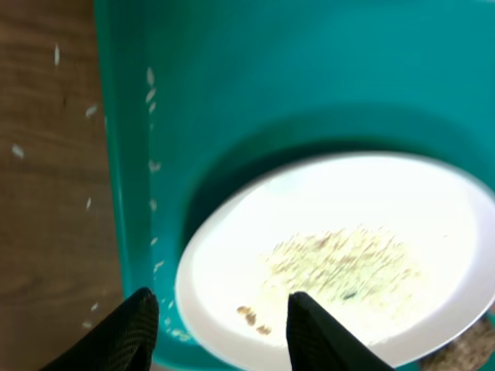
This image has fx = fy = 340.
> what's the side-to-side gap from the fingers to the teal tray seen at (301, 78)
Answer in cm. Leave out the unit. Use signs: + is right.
+3.6
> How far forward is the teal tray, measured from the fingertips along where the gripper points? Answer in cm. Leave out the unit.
8.6
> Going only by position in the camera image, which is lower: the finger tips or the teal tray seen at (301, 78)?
the finger tips
